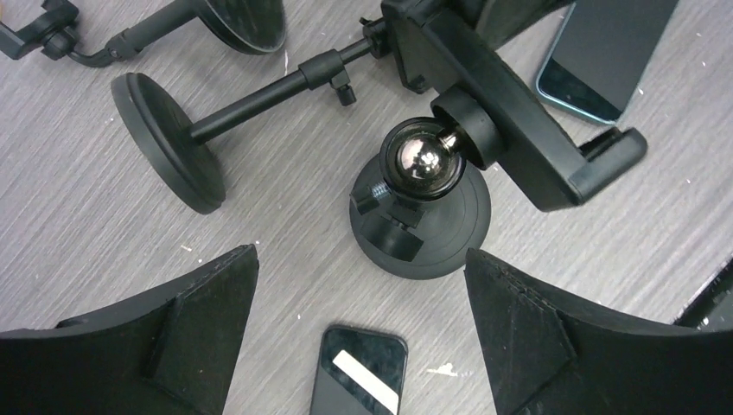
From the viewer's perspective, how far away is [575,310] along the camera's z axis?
3.26 inches

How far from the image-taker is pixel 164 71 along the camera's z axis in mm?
348

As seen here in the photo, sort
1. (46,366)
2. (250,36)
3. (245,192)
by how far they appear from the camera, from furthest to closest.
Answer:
(245,192) → (250,36) → (46,366)

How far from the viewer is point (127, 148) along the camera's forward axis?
1.141 feet

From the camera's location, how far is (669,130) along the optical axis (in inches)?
11.39

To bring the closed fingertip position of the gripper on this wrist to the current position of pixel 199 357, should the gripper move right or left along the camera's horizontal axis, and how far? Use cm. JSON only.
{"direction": "left", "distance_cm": 4.1}

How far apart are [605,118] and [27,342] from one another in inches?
13.49

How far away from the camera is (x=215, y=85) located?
341mm

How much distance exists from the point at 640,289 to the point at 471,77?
0.275m

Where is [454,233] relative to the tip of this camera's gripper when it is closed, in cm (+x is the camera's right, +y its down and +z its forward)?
(7.2, 0.1, 14.5)

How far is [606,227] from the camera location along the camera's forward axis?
11.45 inches

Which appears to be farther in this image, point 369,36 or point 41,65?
point 41,65

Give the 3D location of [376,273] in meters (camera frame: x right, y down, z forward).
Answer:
(0.008, 0.054, 0.311)

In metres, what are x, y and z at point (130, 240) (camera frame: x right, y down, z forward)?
(-0.218, 0.030, 0.342)

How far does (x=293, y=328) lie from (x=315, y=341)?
0.85 inches

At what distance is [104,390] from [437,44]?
0.363ft

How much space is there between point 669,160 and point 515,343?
281 mm

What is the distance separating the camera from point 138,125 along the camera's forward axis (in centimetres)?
22.6

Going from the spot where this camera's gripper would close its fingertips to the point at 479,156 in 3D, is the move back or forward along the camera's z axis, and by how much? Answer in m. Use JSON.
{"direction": "back", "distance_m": 0.037}

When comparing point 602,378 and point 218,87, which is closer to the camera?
point 602,378

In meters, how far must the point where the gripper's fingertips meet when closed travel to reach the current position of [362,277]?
0.168

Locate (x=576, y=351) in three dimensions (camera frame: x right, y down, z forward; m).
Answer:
(0.041, 0.028, 0.071)

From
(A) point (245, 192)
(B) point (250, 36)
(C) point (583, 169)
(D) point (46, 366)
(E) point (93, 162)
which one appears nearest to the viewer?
(D) point (46, 366)

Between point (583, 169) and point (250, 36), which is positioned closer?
point (583, 169)

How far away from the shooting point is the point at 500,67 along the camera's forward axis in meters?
0.102

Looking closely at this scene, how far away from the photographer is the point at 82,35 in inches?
14.25

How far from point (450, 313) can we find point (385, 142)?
21.9cm
